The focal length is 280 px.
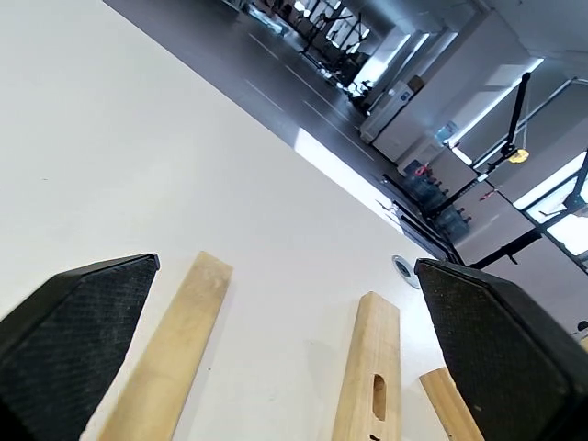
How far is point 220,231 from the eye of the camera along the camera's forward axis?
228 millimetres

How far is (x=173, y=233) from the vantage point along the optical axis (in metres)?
0.198

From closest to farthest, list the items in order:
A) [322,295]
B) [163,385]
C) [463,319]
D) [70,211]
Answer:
[463,319] < [163,385] < [70,211] < [322,295]

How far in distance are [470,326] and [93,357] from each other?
0.091 m

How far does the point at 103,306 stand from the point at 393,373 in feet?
0.658

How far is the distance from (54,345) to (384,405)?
0.190 meters

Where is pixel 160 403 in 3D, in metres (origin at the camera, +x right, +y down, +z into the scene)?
(-0.057, 0.070, 0.121)

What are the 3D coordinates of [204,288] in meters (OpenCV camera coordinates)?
(-0.055, 0.030, 0.172)

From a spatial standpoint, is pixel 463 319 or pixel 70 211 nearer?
pixel 463 319

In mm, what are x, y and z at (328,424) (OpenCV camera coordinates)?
(22, 113, 173)

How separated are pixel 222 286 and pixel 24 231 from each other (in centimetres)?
10.5

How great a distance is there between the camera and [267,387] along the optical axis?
166 millimetres

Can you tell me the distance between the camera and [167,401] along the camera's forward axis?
123mm

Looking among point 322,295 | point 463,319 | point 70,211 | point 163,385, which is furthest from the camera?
point 322,295

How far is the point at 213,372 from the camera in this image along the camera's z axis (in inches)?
6.03

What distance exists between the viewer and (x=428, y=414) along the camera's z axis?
0.229 metres

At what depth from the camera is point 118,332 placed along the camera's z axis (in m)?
0.076

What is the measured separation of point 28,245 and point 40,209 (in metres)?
0.027

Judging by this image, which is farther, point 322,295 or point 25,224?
point 322,295

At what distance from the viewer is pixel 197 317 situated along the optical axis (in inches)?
6.20

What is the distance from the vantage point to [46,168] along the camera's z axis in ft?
0.563

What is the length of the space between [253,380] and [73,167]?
0.587ft

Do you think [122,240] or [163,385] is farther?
[122,240]
